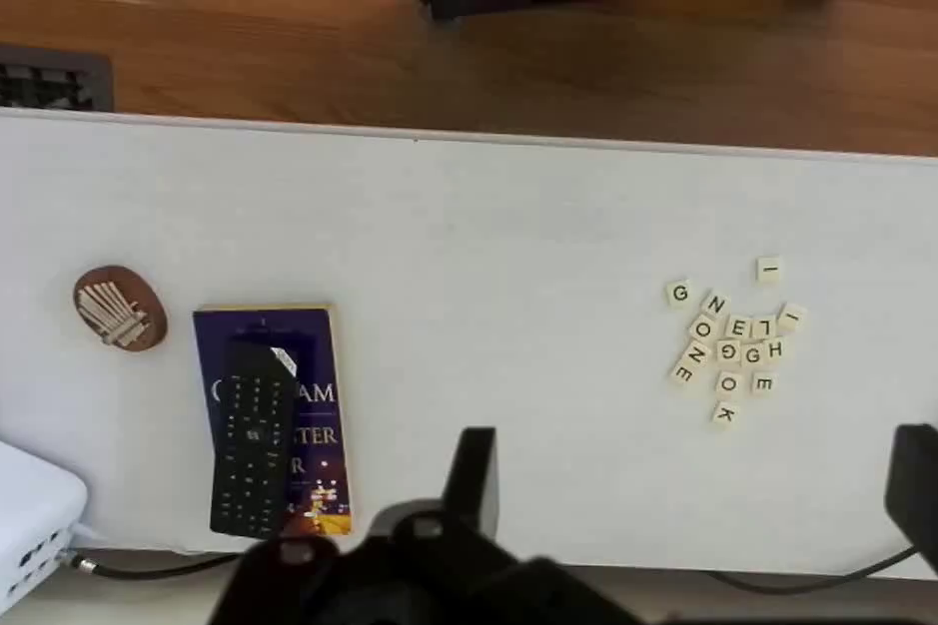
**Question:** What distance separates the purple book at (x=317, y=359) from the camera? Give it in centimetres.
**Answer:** 57.1 cm

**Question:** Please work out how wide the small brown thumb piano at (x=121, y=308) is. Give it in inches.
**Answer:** 3.0 in

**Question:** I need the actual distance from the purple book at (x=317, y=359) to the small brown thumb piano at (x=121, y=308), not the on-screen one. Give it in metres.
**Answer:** 0.169 m

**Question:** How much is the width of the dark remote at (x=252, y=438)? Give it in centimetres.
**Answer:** 5.8 cm

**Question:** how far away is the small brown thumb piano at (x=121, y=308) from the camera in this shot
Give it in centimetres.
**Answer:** 58.8 cm

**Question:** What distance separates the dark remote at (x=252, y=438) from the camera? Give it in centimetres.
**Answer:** 56.9 cm

